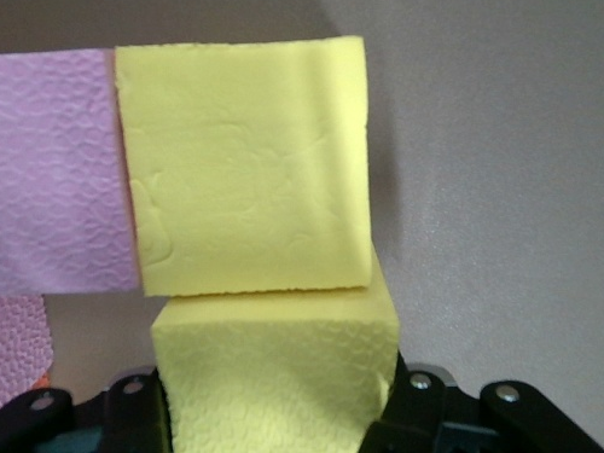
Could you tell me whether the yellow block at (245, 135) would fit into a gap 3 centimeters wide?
No.
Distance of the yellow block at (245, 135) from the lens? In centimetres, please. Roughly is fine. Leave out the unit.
11
